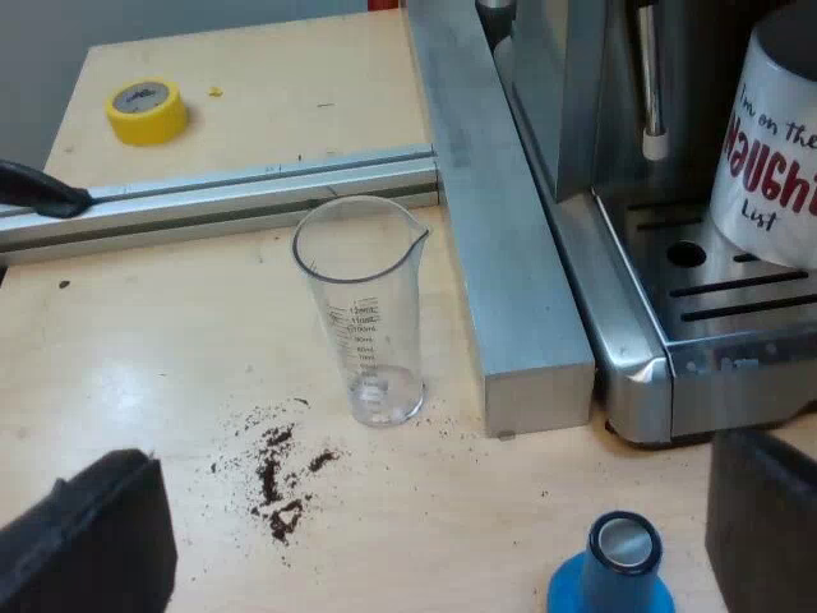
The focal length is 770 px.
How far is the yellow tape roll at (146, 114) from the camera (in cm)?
55.7
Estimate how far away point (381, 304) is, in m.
0.324
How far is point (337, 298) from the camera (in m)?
0.320
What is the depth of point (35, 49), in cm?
80.9
